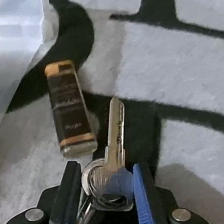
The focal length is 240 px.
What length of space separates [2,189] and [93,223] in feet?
0.199

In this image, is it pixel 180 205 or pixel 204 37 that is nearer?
pixel 180 205

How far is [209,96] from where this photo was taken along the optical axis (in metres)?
0.177

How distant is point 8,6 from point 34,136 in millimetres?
92

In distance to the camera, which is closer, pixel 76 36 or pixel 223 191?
pixel 223 191

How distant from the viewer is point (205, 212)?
0.124 m

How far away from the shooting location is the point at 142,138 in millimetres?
156

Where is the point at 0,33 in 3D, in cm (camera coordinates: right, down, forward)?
(-7.4, -5.3, 14.1)

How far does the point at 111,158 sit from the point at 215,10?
9.37 inches

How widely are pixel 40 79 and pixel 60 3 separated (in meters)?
0.125

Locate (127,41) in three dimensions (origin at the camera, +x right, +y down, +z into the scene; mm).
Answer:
(15, -66, 217)

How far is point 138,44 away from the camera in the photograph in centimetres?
21.5

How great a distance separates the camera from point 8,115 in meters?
0.167

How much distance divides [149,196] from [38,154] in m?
0.086

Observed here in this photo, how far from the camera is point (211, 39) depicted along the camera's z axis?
22.2cm

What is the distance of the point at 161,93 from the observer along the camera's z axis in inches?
7.05

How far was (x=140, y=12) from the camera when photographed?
0.810 feet

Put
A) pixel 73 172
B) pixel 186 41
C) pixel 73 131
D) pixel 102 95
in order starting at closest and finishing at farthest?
1. pixel 73 172
2. pixel 73 131
3. pixel 102 95
4. pixel 186 41

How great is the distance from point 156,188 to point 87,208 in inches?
1.54

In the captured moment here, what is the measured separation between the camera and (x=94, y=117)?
166 mm

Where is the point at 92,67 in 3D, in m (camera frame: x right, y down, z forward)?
(-0.016, -0.037, 0.196)

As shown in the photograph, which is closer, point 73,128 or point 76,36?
point 73,128

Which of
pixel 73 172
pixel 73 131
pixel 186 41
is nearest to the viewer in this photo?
pixel 73 172
